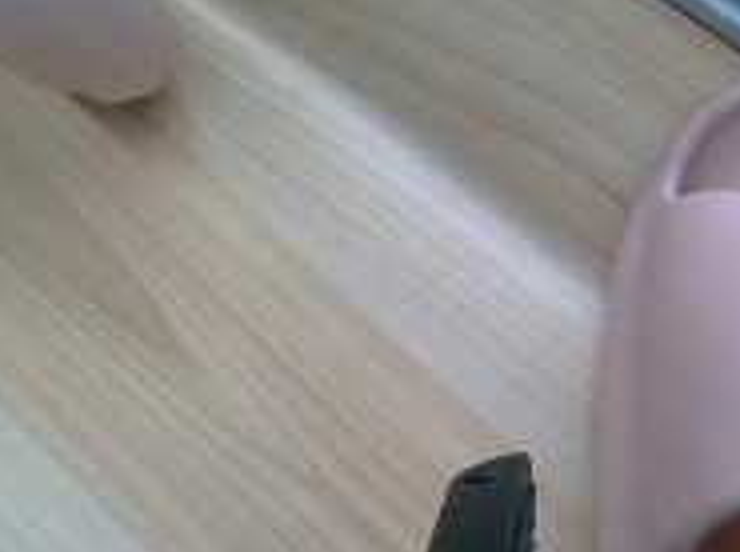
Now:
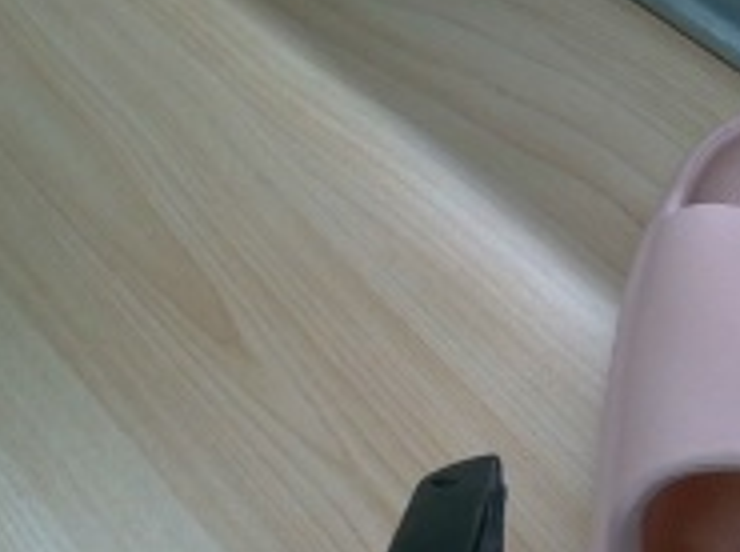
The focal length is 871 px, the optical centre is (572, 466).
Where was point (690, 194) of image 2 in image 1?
[684, 174]
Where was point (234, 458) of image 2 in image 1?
[186, 480]
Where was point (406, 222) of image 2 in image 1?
[356, 202]
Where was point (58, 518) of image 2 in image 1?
out of view
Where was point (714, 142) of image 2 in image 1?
[707, 115]
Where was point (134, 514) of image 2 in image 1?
[75, 550]
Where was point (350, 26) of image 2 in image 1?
out of view
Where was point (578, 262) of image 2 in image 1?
[552, 243]
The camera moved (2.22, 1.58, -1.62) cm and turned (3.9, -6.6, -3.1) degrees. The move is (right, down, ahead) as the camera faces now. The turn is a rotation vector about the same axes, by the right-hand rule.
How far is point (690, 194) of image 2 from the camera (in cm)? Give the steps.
Same point in image 1: (684, 174)
Lens distortion: small
With the camera's turn undone = (684, 174) rotated by (-3.9, 6.6, 3.1) degrees = (799, 242)
Disparity in x = 799 - 690 = 109 px
Pixels from centre = 799 - 572 = 227 px
Depth = (focal length * move right - pixels from centre * move ahead) / disparity = (871 * 2.22 - 227 * (-1.62)) / 109 = (1933.62 - (-367.74)) / 109 = 2301.36 / 109 = 21.1 cm
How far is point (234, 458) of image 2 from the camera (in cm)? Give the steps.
Same point in image 1: (186, 480)
Lens distortion: small
With the camera's turn undone = (186, 480) rotated by (-3.9, 6.6, 3.1) degrees = (298, 520)
Disparity in x = 298 - 234 = 64 px
Pixels from centre = 298 - 572 = -274 px
Depth = (focal length * move right - pixels from centre * move ahead) / disparity = (871 * 2.22 - (-274) * (-1.62)) / 64 = (1933.62 - 443.88) / 64 = 1489.74 / 64 = 23.3 cm
